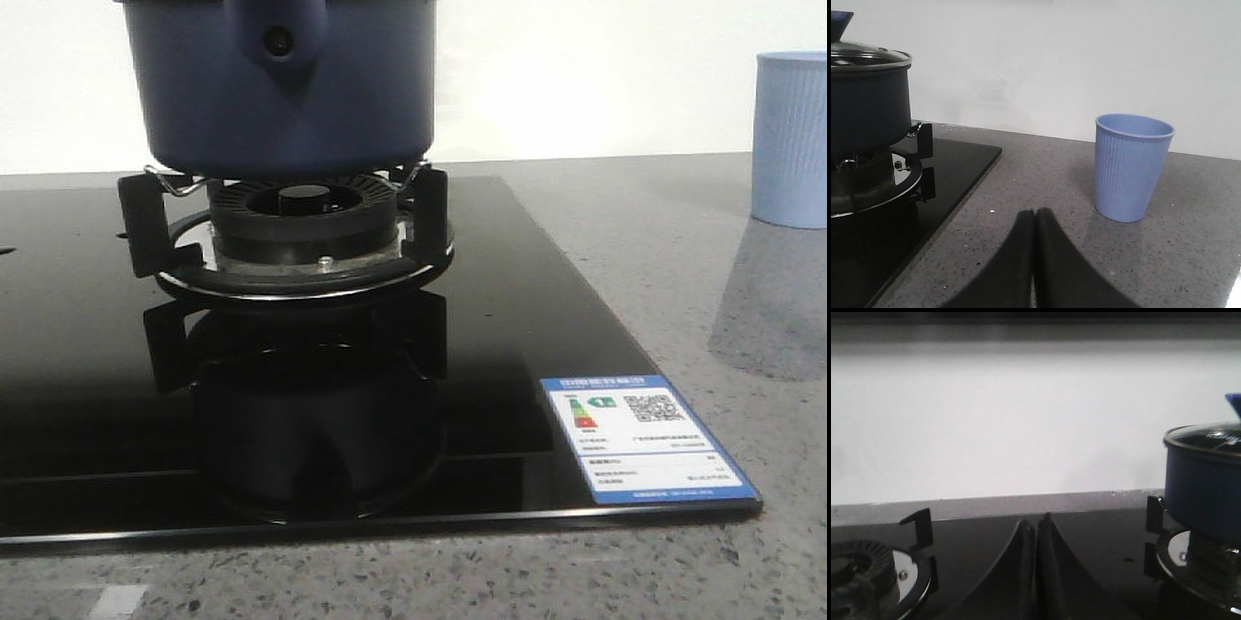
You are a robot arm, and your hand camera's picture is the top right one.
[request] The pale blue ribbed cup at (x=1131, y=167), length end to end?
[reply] close to 12.2 cm
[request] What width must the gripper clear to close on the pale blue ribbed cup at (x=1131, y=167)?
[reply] Roughly 6.8 cm.
